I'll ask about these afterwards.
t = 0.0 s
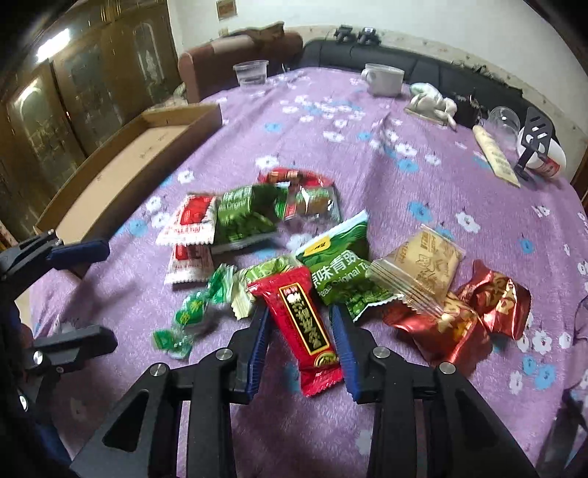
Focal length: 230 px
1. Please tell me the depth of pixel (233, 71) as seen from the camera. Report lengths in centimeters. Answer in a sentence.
I'd say 104.0cm.
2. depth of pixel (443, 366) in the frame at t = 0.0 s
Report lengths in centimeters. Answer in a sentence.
I'd estimate 6.1cm.
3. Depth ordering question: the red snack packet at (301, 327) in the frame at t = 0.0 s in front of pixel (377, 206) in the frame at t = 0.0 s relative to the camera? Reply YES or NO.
YES
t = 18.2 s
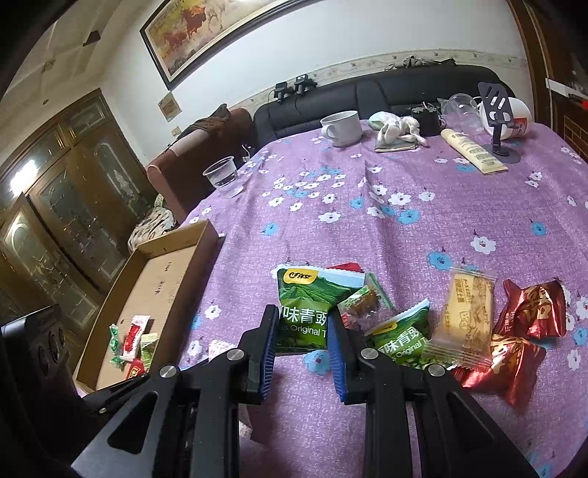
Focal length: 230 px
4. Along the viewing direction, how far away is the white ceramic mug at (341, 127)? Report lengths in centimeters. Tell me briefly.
Maybe 41.0cm.
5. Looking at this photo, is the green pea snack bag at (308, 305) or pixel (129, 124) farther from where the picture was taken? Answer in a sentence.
I think pixel (129, 124).
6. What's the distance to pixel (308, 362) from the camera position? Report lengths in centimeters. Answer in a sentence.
Its depth is about 16.1cm.
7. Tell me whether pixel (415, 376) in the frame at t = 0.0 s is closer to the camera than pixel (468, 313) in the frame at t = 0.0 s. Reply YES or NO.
YES
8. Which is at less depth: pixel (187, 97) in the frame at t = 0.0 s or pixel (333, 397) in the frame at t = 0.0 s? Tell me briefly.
Pixel (333, 397) in the frame at t = 0.0 s.
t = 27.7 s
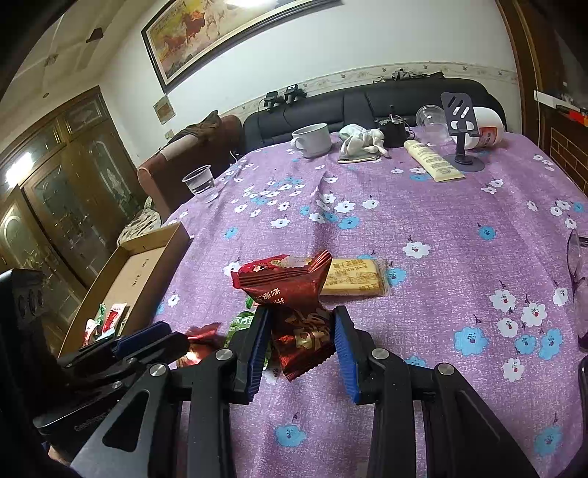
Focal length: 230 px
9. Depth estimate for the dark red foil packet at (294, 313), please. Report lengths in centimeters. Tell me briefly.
Roughly 11.1cm from the viewpoint.
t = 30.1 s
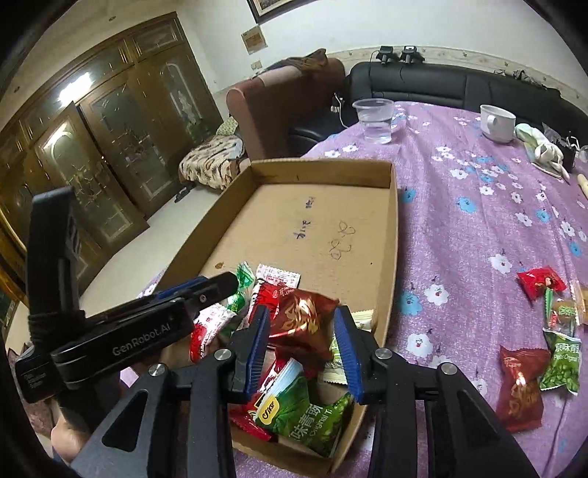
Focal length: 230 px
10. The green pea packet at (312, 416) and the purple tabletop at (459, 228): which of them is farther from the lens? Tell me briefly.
the purple tabletop
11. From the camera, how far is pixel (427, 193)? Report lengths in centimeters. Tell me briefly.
Approximately 22.4cm.
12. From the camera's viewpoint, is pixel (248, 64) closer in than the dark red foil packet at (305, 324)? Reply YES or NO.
NO
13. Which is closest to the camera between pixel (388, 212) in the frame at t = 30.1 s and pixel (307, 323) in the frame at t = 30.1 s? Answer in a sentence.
Pixel (307, 323) in the frame at t = 30.1 s is nearer.
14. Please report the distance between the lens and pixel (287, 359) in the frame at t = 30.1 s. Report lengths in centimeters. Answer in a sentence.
It's 13.6cm away.
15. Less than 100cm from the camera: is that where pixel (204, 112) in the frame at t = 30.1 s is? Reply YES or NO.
NO
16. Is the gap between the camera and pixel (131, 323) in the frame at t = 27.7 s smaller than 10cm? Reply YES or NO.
NO
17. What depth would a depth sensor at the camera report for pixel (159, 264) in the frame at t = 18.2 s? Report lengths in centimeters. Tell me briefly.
36.0cm or so.
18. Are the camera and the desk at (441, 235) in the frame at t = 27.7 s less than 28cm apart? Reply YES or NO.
YES
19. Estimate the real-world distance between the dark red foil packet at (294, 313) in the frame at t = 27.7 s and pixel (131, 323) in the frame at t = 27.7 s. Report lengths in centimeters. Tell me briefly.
Roughly 23.1cm.
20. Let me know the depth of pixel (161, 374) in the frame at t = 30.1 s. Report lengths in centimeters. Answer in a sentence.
Its depth is about 6.0cm.
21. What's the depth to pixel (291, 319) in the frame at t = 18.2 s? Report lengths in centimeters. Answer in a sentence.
It's about 11.6cm away.
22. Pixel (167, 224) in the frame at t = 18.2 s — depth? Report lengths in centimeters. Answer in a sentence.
The camera is 165.3cm from pixel (167, 224) in the frame at t = 18.2 s.
